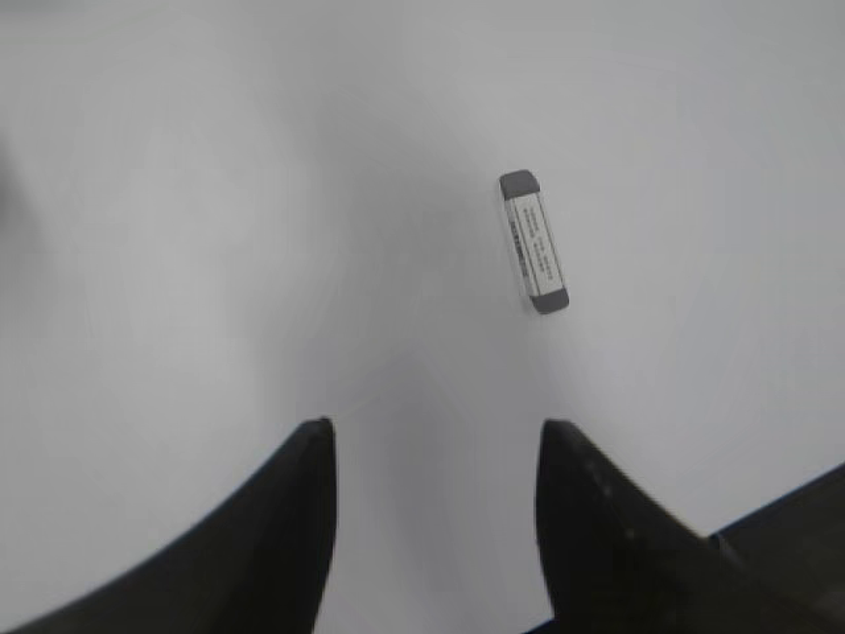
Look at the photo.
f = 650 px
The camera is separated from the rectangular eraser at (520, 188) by 29.3 cm.
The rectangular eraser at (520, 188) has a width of 1.7 cm.
